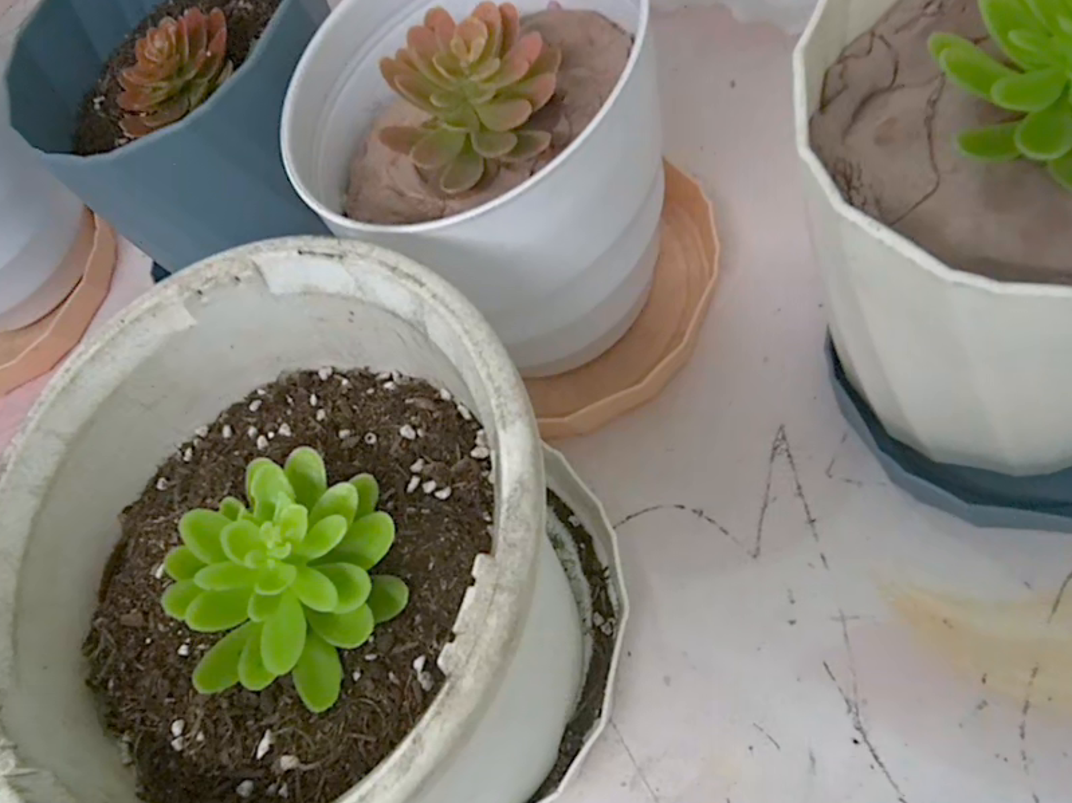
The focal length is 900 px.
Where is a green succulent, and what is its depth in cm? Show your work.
Position in the image: (269, 570)
Edges: (199, 691), (354, 475)
Apparent span = √((354 − 199)² + (691 − 475)²) = 266 px
True span ≈ 6.8 cm
Distance = focal length × true span / apparent span = 900 × 6.8 / 266 = 23.0 cm
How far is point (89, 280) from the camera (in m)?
0.490
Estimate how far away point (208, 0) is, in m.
0.400
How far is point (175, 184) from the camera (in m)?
0.342
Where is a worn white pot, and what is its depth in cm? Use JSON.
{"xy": [278, 307], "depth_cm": 26.9}
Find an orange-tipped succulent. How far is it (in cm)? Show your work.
Position in the image: (474, 73)
Edges: (412, 159), (530, 32)
Apparent span = √((530 − 412)² + (159 − 32)²) = 173 px
True span ≈ 5.4 cm
Distance = focal length × true span / apparent span = 900 × 5.4 / 173 = 28.1 cm
